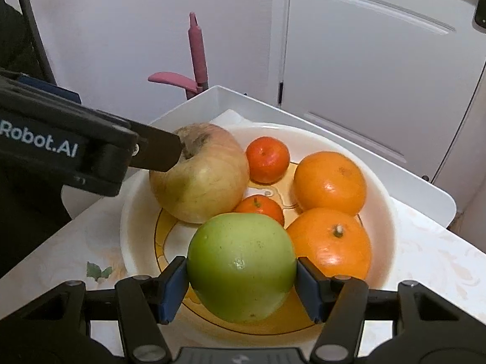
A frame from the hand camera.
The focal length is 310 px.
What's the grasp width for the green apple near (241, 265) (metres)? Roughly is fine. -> 0.05
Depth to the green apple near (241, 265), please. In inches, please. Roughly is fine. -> 5
